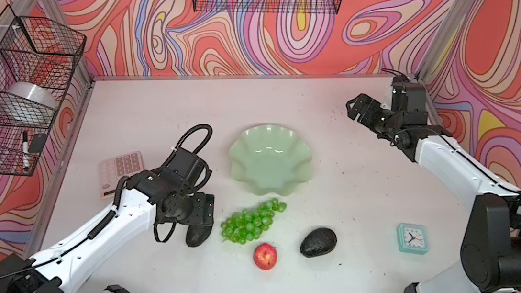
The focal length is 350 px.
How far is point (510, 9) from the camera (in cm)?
87.0
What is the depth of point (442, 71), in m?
1.178
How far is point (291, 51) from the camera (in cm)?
121.1
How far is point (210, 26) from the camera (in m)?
1.121
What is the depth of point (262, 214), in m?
0.871
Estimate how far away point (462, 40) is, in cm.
107.2
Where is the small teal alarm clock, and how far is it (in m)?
(412, 238), 0.858 m
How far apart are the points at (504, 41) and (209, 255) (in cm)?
91.7
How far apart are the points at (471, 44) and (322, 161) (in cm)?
56.6
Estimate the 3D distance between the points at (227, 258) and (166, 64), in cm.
68.4
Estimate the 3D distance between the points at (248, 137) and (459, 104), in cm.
66.4
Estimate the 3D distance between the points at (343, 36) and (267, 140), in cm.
45.3
